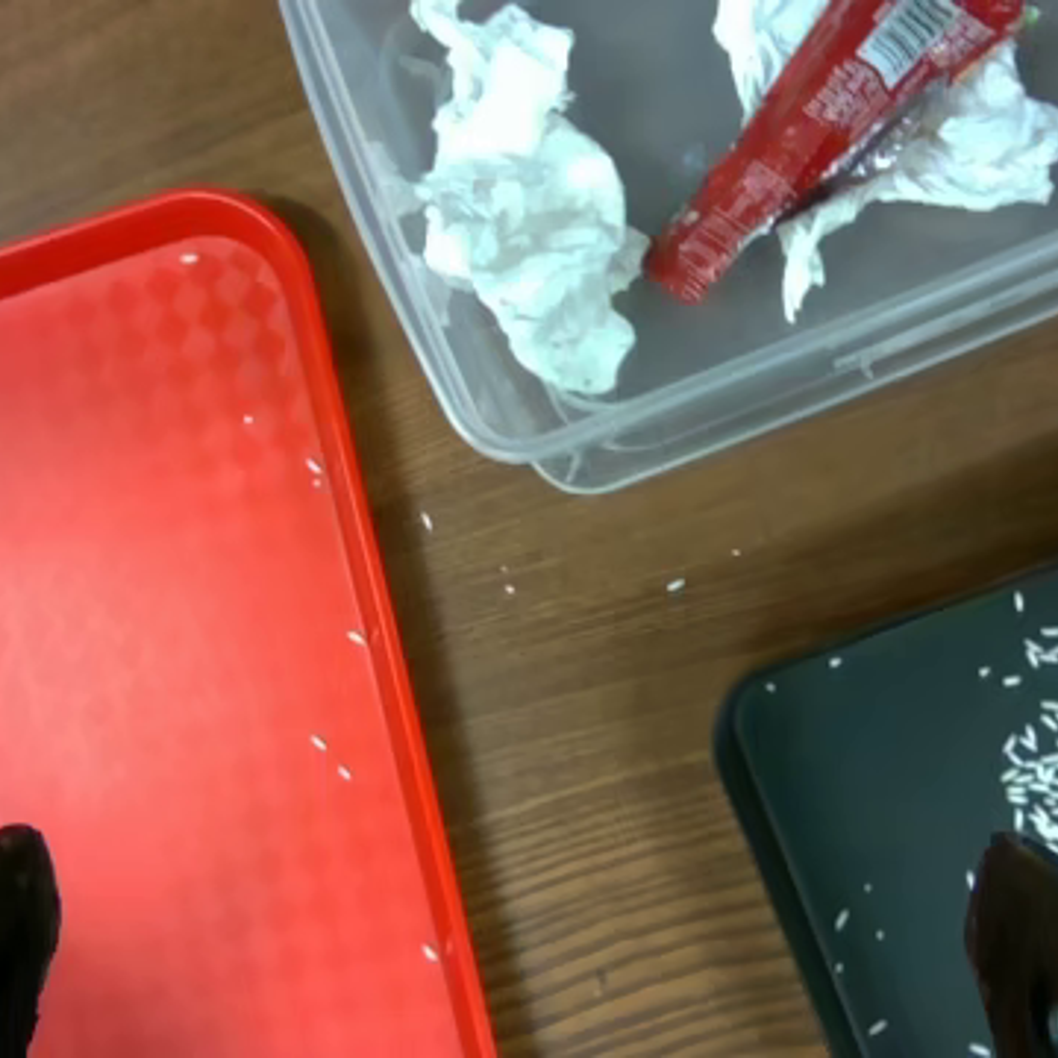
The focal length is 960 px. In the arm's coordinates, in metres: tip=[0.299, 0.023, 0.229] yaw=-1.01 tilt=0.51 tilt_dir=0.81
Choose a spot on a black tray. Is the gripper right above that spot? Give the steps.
Black tray: pixel (906, 794)
Spot straight below the gripper: (606, 668)
Error right in the picture ~ 0.098 m
Error up in the picture ~ -0.039 m
Picture right, in the arm's axes = (cos(yaw), sin(yaw)) = (cos(-1.01), sin(-1.01)) = (0.532, -0.847)
Picture up, in the arm's axes = (-sin(yaw), cos(yaw)) = (0.847, 0.532)
Move = error right * picture right + error up * picture up = 0.098 * (0.532, -0.847) + (-0.039) * (0.847, 0.532) = (0.019, -0.104) m
New position = tip + move = (0.299, 0.023) + (0.019, -0.104) = (0.318, -0.081) m
Length of the move = sqrt(0.019**2 + (-0.104)**2) = 0.106 m
Lined up (within 0.02 m)? 0.106 >= 0.02, so no
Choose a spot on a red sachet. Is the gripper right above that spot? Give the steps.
Red sachet: pixel (815, 119)
Spot straight below the gripper: (606, 668)
Error right in the picture ~ 0.066 m
Error up in the picture ~ 0.173 m
Picture right, in the arm's axes = (cos(yaw), sin(yaw)) = (cos(-1.01), sin(-1.01)) = (0.532, -0.847)
Picture up, in the arm's axes = (-sin(yaw), cos(yaw)) = (0.847, 0.532)
Move = error right * picture right + error up * picture up = 0.066 * (0.532, -0.847) + 0.173 * (0.847, 0.532) = (0.182, 0.036) m
New position = tip + move = (0.299, 0.023) + (0.182, 0.036) = (0.481, 0.059) m
Length of the move = sqrt(0.182**2 + 0.036**2) = 0.186 m
Lined up (within 0.02 m)? 0.186 >= 0.02, so no
